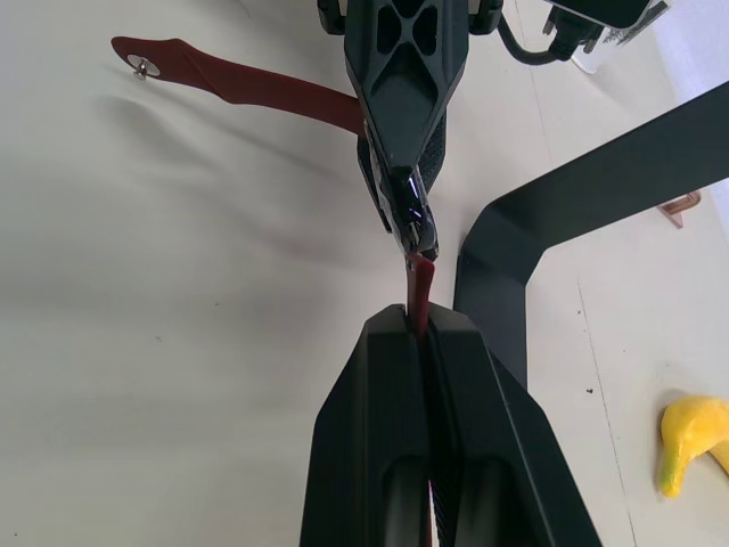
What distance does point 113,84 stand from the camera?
150 millimetres

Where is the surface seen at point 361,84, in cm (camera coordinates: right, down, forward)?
(-0.1, -4.1, 9.8)

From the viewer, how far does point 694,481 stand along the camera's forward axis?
0.298m

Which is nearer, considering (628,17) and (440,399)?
(440,399)

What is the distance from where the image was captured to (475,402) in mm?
63

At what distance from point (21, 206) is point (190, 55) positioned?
0.211 ft

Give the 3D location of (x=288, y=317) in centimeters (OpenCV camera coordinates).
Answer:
(-2.7, 1.6, 16.0)

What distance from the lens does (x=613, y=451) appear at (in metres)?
0.256

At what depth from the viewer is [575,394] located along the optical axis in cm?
25.3

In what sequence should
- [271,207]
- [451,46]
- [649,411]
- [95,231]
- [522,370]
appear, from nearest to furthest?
[451,46], [95,231], [271,207], [522,370], [649,411]

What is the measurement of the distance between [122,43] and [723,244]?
651mm

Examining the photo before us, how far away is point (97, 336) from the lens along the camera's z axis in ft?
0.403

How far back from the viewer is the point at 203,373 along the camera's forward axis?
0.448 ft

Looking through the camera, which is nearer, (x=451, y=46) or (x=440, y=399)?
(x=440, y=399)

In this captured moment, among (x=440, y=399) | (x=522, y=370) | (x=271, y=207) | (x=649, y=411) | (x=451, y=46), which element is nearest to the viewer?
(x=440, y=399)

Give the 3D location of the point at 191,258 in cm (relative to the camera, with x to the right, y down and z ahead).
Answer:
(-5.7, -0.4, 14.7)

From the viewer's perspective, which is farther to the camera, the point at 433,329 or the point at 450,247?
the point at 450,247

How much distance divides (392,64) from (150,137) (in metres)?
0.095

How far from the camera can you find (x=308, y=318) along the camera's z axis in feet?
0.540

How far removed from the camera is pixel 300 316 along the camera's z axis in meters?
0.163

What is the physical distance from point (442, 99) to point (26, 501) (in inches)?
5.28

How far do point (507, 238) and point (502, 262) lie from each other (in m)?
0.013

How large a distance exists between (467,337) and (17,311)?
114 mm
